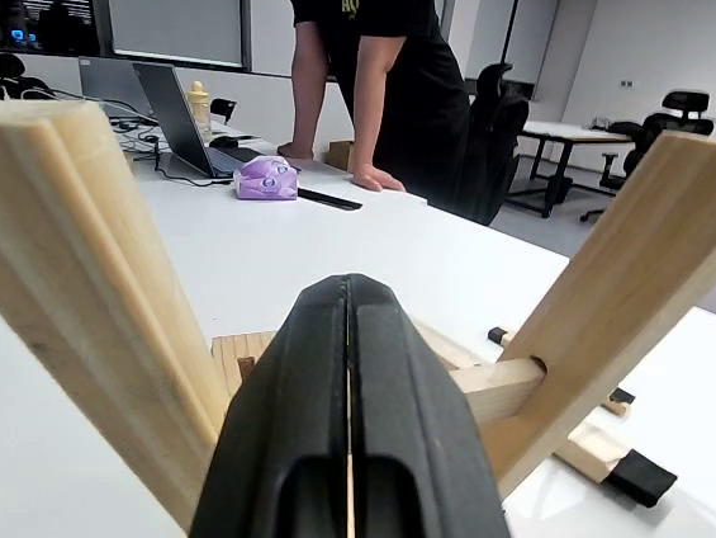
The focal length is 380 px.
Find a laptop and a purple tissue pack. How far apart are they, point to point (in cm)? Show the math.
Laptop: at (179, 132), depth ~ 92.1 cm
Purple tissue pack: at (266, 177), depth ~ 75.7 cm
Difference in the image plane ~ 27.7 cm
Depth difference = 92.1 - 75.7 = 16.4 cm
Distance = sqrt(difference in the image plane**2 + depth difference**2) = sqrt(27.7**2 + 16.4**2) = 32.2 cm
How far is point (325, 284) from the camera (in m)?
0.088
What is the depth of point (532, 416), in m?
0.164
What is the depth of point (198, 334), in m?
0.107
